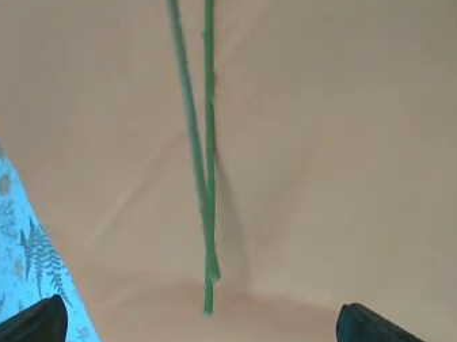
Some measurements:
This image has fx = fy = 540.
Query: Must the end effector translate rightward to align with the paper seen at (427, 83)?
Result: Yes
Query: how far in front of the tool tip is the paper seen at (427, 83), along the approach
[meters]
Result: Around 0.155 m
